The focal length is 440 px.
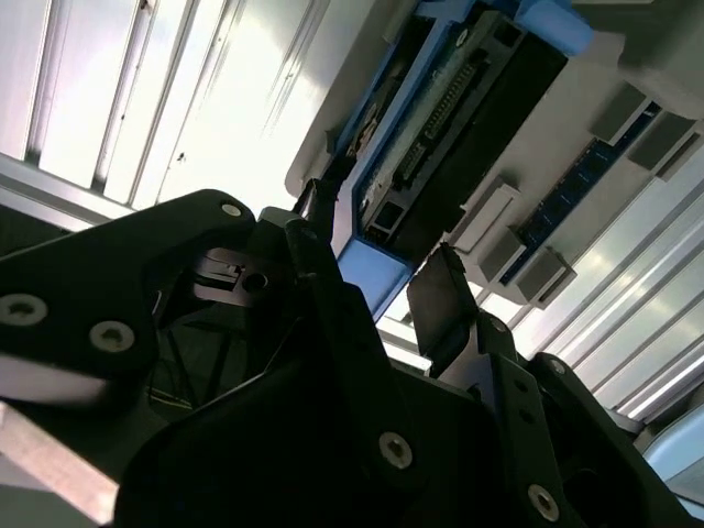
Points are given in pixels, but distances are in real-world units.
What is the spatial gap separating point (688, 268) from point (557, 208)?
14.7 cm

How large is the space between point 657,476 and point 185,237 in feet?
0.355

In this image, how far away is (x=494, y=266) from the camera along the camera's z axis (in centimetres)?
29.6

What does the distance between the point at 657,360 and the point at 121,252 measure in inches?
17.54

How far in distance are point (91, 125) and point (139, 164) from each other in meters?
0.033

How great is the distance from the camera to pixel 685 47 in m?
0.115

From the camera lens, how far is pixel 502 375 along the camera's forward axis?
0.093m

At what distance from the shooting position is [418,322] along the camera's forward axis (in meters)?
0.143

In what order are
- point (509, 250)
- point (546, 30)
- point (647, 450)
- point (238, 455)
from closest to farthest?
1. point (238, 455)
2. point (546, 30)
3. point (509, 250)
4. point (647, 450)

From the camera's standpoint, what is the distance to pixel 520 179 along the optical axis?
0.280m

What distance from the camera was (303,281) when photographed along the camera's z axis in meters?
0.093

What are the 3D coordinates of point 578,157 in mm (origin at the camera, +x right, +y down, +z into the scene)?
(144, -66, 274)

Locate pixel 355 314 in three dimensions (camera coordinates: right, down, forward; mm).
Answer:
(1, 10, 88)

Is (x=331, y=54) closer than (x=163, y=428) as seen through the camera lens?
No

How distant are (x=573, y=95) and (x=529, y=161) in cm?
4.4

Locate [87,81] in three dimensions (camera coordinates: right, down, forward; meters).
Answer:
(-0.151, -0.104, 0.248)

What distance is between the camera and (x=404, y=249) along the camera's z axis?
133 mm

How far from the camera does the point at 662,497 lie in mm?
84

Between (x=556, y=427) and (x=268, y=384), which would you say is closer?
(x=268, y=384)

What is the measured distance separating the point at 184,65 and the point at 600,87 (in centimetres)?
24.0

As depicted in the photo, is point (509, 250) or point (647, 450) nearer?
point (509, 250)

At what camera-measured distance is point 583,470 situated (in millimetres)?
93

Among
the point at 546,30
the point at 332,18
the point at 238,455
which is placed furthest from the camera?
the point at 332,18
